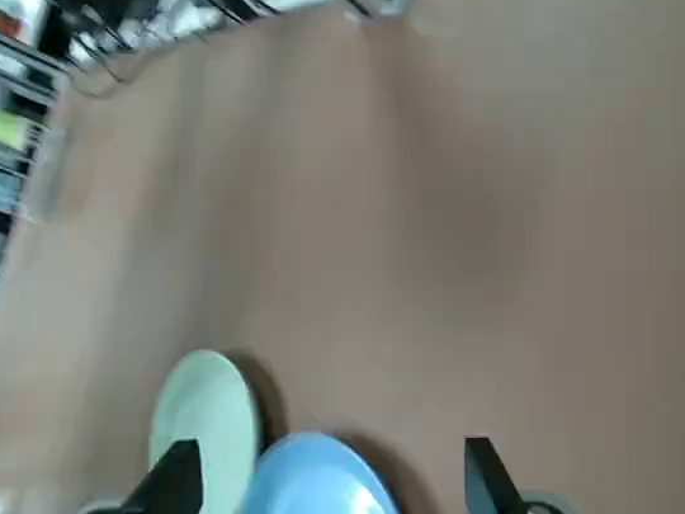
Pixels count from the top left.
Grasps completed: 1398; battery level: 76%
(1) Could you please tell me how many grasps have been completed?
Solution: 1398 grasps
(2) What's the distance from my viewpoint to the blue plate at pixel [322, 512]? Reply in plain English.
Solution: The depth is 42.4 cm.
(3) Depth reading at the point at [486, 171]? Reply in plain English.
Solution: Approximately 38.7 cm.
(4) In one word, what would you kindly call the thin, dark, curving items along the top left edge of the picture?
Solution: Cables
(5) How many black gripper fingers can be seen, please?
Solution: There are two black gripper fingers.
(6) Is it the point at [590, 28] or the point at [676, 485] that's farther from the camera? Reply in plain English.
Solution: The farther one is the point at [590, 28].
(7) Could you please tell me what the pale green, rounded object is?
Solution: A plate or shallow dish
